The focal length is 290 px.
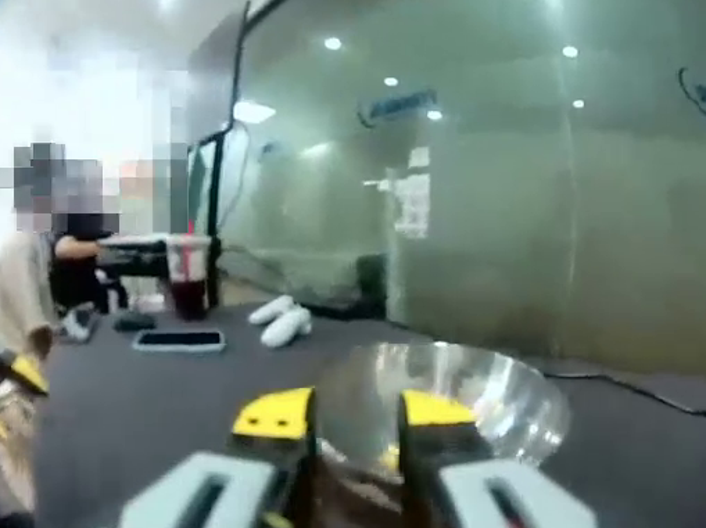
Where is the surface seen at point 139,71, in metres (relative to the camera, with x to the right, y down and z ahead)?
(-1.905, -1.692, 1.622)

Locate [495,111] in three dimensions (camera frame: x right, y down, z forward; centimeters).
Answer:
(28.7, -30.6, 47.8)

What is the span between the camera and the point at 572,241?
405mm

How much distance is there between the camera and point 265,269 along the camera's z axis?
1.116 m

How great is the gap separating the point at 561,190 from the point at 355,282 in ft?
1.819

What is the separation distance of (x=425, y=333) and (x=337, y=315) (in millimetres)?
208

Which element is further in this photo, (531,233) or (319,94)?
(319,94)

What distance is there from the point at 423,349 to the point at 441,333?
378 millimetres

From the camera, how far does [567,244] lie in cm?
41.1

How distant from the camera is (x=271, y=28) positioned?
3.549 ft

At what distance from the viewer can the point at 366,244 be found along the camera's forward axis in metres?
0.756

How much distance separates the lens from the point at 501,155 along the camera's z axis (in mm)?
486

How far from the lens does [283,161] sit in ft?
3.289

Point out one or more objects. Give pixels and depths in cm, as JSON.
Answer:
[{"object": "dark cup", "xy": [189, 294], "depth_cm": 55.3}, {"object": "bowl", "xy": [516, 401], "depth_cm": 19.1}, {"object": "phone", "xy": [179, 338], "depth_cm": 43.1}]

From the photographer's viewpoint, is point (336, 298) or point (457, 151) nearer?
point (457, 151)

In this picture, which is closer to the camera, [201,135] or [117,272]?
[201,135]

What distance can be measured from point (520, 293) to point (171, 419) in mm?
578

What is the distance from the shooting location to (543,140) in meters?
0.421
